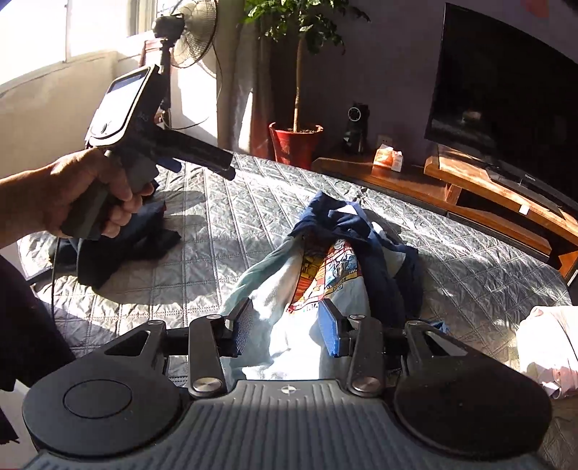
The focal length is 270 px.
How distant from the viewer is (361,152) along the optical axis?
125.8 cm

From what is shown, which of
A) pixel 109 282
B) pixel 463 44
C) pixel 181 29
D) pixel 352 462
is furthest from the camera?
pixel 181 29

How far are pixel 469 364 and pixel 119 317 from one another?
1.241ft

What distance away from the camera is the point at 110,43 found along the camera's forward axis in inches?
56.83

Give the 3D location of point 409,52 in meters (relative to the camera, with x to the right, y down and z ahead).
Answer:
(0.567, -0.889, 0.935)

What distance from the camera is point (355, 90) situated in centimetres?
116.1

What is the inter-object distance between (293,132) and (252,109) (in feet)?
0.86

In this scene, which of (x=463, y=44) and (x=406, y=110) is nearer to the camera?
(x=463, y=44)

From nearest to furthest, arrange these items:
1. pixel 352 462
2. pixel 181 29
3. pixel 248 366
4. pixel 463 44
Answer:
pixel 352 462
pixel 248 366
pixel 463 44
pixel 181 29

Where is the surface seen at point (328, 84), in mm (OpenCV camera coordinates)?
(200, -802, 1187)

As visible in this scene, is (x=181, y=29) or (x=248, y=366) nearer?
(x=248, y=366)

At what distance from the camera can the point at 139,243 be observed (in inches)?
15.50

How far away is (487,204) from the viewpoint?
36.62 inches

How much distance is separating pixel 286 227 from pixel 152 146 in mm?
315

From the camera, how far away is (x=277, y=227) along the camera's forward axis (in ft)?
1.63

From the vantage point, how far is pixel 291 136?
3.692ft

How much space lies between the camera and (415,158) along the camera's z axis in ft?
4.14

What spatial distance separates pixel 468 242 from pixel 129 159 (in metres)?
0.66

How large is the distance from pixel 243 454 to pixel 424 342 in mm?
63

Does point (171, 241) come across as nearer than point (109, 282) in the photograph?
No

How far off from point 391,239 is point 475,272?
0.20m

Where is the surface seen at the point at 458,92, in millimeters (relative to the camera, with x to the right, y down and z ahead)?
(688, -609, 803)

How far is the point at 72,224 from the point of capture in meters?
0.18
